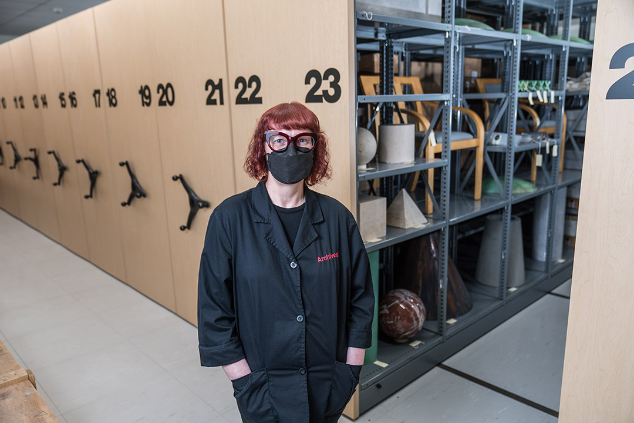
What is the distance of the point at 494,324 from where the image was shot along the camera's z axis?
356cm

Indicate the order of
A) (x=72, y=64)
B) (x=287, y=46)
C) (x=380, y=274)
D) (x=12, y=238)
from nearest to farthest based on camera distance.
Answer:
(x=287, y=46), (x=380, y=274), (x=72, y=64), (x=12, y=238)

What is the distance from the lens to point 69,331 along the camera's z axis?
12.0 feet

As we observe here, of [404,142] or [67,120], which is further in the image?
[67,120]

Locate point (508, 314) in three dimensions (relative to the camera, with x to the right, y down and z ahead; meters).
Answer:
(1.45, 0.78, 3.71)

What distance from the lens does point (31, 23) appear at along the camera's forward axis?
37.4 ft

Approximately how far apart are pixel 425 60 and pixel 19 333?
4075mm

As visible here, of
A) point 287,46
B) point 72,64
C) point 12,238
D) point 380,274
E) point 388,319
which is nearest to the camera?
point 287,46

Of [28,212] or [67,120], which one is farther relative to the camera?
[28,212]

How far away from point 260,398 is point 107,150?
136 inches

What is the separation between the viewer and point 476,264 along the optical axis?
437cm

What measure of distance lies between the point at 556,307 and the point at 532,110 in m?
1.70

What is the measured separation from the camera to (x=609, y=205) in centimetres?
151

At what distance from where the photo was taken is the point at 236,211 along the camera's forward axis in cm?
153

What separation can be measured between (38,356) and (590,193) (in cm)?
339

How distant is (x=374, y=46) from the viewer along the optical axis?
11.3 ft

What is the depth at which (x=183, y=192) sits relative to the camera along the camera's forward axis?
346 cm

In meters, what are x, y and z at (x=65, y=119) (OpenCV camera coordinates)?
(-2.58, -0.94, 5.02)

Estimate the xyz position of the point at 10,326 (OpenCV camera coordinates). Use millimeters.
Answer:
(-2344, 882, 3746)

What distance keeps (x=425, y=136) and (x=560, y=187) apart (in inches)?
78.4

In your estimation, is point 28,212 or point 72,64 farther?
point 28,212

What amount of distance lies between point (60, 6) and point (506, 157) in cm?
970

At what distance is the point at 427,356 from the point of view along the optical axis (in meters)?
2.97
